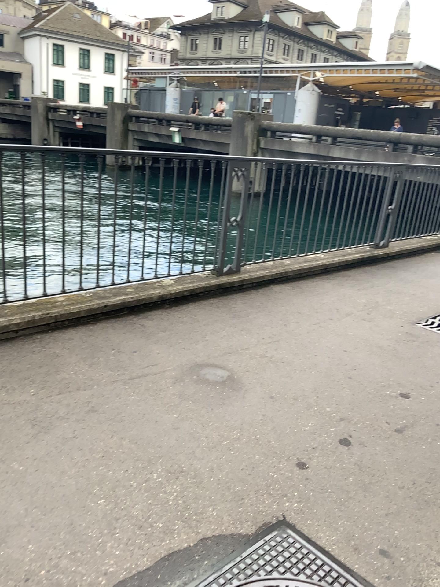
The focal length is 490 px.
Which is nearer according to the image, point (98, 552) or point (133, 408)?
point (98, 552)

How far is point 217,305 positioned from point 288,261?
4.01 feet

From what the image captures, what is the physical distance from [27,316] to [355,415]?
2050 millimetres

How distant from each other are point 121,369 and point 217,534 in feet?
4.13

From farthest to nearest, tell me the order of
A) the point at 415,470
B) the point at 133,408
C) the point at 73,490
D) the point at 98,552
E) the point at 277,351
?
the point at 277,351
the point at 133,408
the point at 415,470
the point at 73,490
the point at 98,552

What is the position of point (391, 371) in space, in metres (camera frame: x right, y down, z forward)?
(1.09, 0.53, 3.08)

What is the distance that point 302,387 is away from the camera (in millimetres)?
2783

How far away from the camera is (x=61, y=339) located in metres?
3.05

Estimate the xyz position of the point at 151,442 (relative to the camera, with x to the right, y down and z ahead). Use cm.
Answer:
(-30, 69, 216)

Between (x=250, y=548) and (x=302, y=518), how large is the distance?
10.1 inches

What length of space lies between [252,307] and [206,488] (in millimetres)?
2121

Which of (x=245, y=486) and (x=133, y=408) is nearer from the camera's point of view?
(x=245, y=486)

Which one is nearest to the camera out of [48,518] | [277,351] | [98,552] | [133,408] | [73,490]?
[98,552]

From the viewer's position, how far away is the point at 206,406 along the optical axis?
8.19ft

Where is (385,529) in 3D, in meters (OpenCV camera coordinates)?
(0.61, 0.89, 1.79)

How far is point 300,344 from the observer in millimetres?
3357

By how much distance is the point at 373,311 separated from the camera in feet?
13.5

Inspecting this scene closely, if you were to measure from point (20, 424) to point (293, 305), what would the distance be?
244cm

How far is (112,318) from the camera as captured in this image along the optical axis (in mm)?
3428

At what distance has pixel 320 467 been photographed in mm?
2107

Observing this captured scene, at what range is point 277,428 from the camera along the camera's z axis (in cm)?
236

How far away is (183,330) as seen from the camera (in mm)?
3365

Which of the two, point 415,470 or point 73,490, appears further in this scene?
point 415,470
